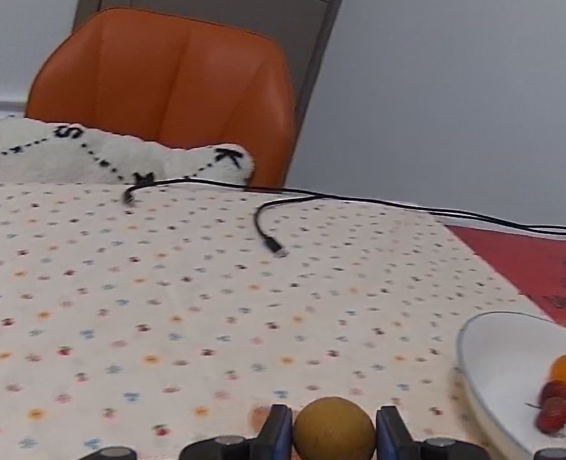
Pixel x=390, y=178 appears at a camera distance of 58.4 inches.
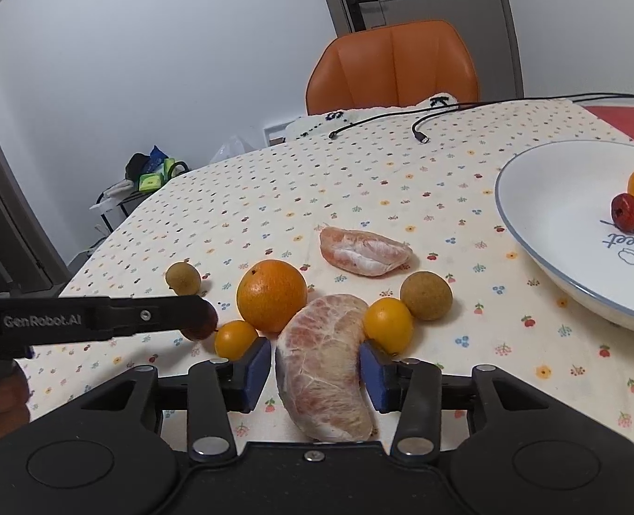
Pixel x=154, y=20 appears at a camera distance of 54.2 inches.
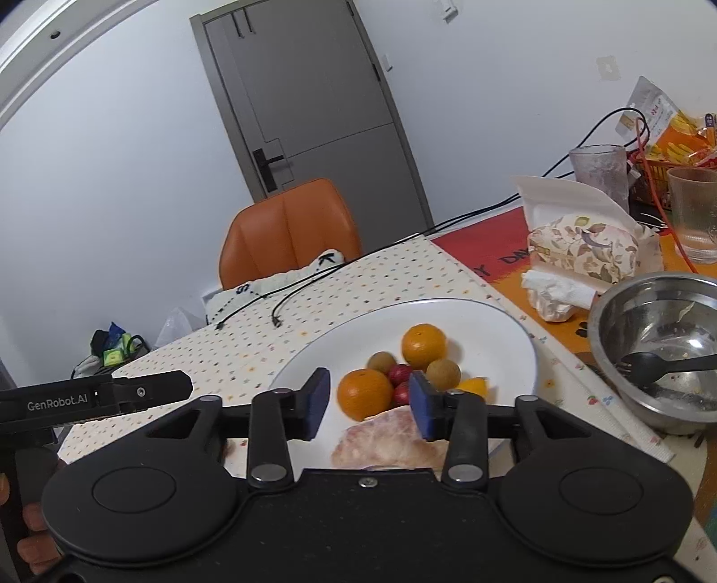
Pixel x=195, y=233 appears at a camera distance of 63.6 inches.
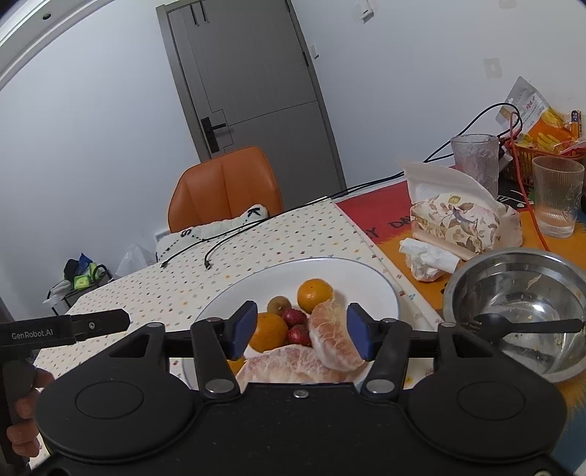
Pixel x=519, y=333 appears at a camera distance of 6.8 inches.
